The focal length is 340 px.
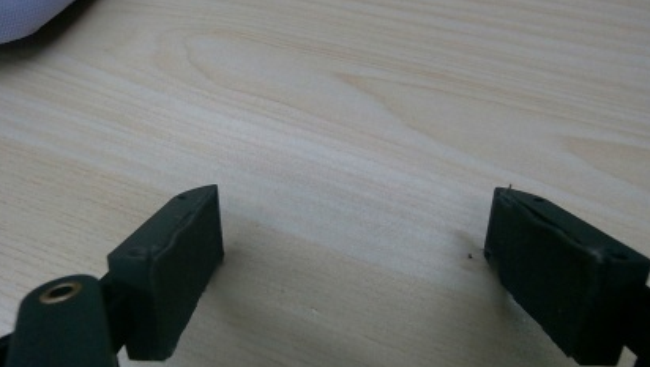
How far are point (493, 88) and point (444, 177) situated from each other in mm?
49

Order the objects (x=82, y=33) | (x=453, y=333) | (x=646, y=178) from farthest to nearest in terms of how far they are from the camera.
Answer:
(x=82, y=33) > (x=646, y=178) > (x=453, y=333)

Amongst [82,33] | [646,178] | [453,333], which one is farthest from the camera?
[82,33]

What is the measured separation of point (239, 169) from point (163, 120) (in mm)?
38

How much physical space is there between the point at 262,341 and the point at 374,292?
34mm

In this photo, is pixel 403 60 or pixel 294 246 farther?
pixel 403 60

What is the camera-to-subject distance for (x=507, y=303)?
0.322 feet

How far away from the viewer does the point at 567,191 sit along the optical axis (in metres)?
0.12

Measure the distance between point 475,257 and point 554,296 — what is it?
0.04m

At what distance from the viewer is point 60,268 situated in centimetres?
10.3

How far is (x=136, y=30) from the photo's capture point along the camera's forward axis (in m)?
0.15

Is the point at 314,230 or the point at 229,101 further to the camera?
the point at 229,101

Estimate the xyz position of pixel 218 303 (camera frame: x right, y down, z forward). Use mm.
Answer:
(-31, 34, 98)

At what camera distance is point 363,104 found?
0.13m

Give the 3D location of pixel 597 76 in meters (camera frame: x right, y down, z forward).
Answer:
(0.112, -0.044, 0.141)

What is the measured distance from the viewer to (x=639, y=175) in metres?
0.12

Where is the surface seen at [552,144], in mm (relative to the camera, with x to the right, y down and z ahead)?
(83, -14, 125)

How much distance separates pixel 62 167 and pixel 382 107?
11.8cm

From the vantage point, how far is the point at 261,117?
0.428 feet

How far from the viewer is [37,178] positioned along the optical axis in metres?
0.12

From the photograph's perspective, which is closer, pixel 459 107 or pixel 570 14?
pixel 459 107

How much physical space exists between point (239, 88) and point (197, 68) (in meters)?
0.02

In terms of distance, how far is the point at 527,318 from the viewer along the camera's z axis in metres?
0.10
